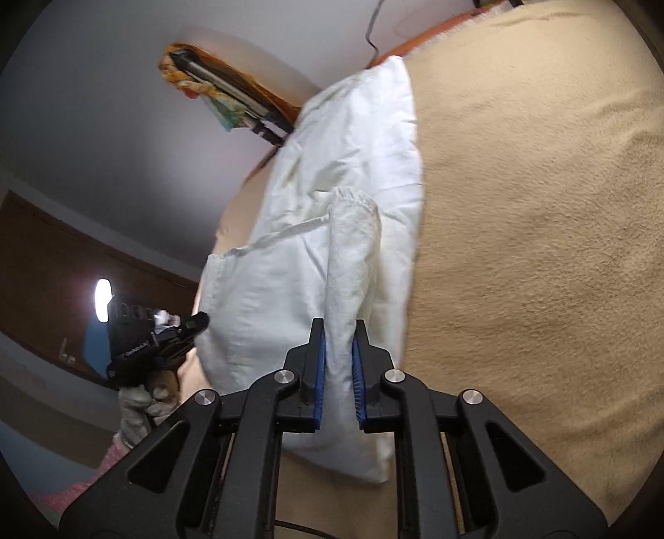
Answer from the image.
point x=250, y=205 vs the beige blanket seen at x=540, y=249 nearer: The beige blanket seen at x=540, y=249
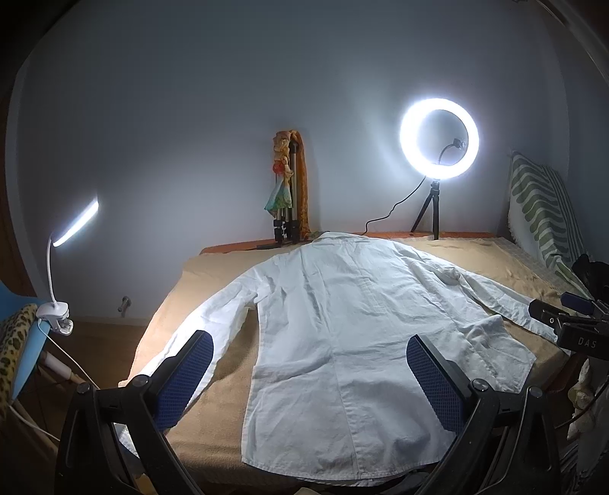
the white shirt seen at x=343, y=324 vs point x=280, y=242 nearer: The white shirt seen at x=343, y=324
